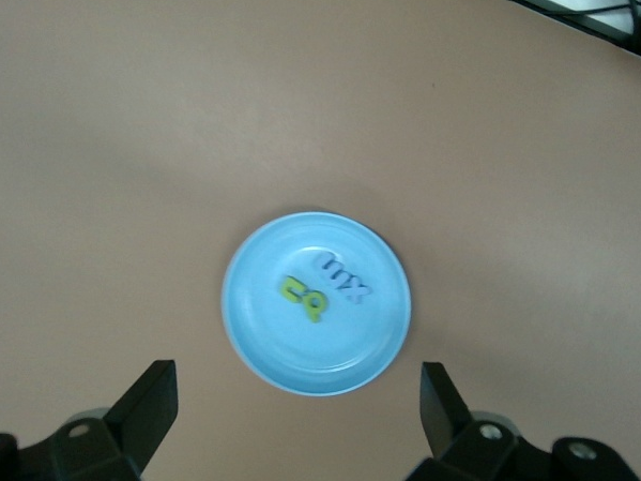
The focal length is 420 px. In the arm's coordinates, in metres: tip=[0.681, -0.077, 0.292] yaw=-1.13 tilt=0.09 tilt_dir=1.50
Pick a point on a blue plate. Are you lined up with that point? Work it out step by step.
Blue plate: pixel (317, 301)
Going straight down, the gripper lands at: (336, 273)
Gap right in the image ≈ -0.022 m
Gap up in the image ≈ -0.032 m
Image right, in the arm's axes = (cos(yaw), sin(yaw)) = (cos(-1.13), sin(-1.13)) = (0.427, -0.904)
Image up, in the arm's axes = (-sin(yaw), cos(yaw)) = (0.904, 0.427)
Move = gap right · image right + gap up · image up = -0.022 · (0.427, -0.904) + (-0.032) · (0.904, 0.427) = (-0.038, 0.006) m
Target = tip + move = (0.681, -0.077) + (-0.038, 0.006) = (0.643, -0.071) m
Distance to move = √((-0.038)² + 0.006²) = 0.038 m
Lined up (within 0.02 m)? 0.038 ≥ 0.02, so no
